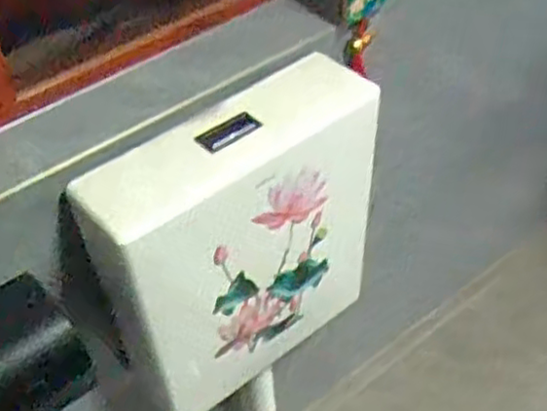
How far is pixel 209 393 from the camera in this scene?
1.008 m

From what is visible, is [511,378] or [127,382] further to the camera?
[511,378]

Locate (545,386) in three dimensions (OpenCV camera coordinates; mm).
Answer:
(550, 366, 1446)

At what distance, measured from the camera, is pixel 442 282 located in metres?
1.641

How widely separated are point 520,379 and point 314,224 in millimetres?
791

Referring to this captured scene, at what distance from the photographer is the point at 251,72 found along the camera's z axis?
2.918ft

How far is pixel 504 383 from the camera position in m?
1.467

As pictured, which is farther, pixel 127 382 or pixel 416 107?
pixel 416 107

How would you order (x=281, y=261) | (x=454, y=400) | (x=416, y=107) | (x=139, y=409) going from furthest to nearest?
(x=454, y=400) > (x=416, y=107) > (x=139, y=409) > (x=281, y=261)

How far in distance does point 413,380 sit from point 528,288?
352 millimetres

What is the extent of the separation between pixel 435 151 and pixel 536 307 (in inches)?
19.17

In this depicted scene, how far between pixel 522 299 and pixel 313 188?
3.275ft

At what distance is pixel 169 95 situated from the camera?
37.68 inches

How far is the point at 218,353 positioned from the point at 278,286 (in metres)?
0.118

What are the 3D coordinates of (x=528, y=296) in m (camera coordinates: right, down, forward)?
(0.589, 0.211, 1.660)

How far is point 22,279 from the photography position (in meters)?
0.766

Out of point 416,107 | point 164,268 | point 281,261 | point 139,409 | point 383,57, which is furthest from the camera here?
point 416,107

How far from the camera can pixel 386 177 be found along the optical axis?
4.860ft

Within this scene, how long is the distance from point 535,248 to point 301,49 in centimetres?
100.4

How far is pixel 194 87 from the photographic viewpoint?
3.153 ft

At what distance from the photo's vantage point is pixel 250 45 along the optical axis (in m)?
0.965

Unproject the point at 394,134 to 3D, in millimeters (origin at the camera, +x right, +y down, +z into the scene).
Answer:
(234, -137, 1391)

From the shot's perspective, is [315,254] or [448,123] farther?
[448,123]
